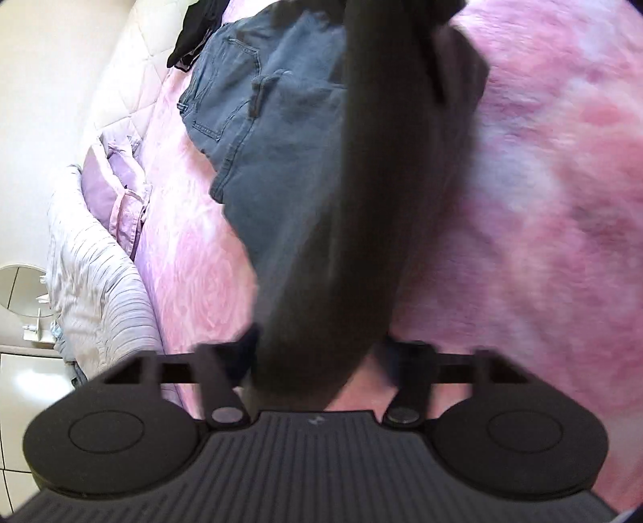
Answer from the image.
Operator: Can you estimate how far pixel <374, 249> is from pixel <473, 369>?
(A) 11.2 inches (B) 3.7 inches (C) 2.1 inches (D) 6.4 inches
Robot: (C) 2.1 inches
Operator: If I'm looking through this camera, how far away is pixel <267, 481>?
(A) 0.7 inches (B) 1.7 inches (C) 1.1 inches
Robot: (B) 1.7 inches
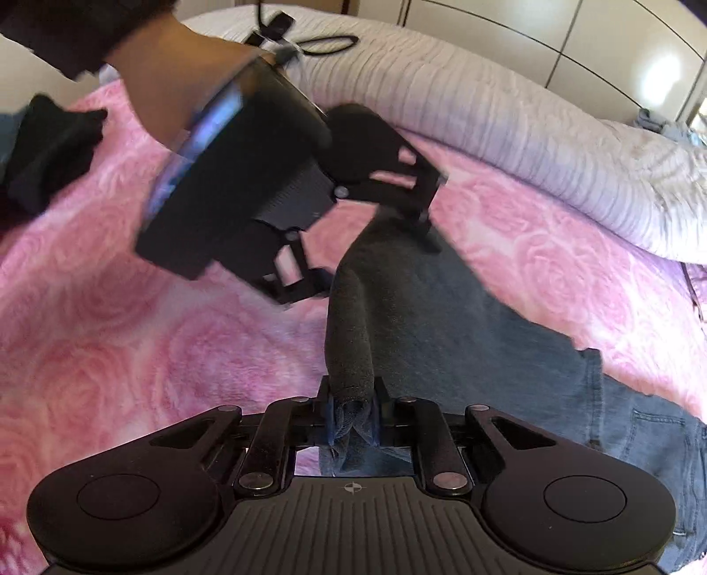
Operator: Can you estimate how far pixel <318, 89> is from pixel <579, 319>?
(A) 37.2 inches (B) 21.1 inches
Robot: (B) 21.1 inches
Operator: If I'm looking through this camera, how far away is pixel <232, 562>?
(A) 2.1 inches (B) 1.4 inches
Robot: (B) 1.4 inches
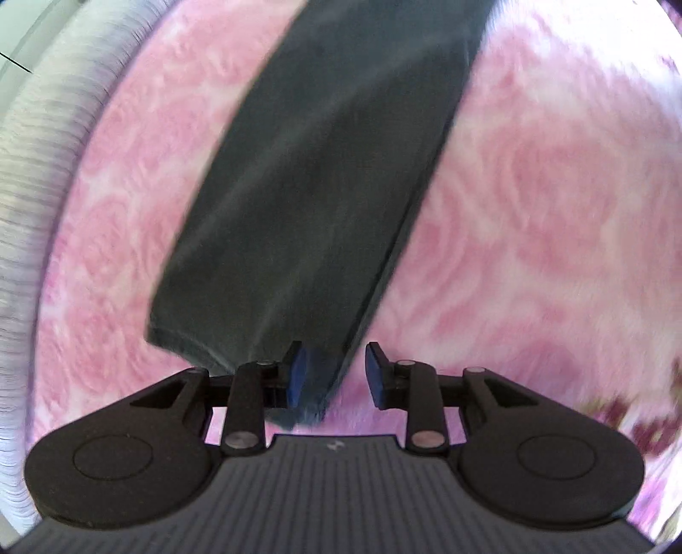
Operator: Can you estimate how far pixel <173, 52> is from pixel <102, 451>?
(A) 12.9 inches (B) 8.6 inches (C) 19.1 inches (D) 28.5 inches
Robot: (C) 19.1 inches
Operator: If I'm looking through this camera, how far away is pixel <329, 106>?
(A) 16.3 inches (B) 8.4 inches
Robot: (B) 8.4 inches
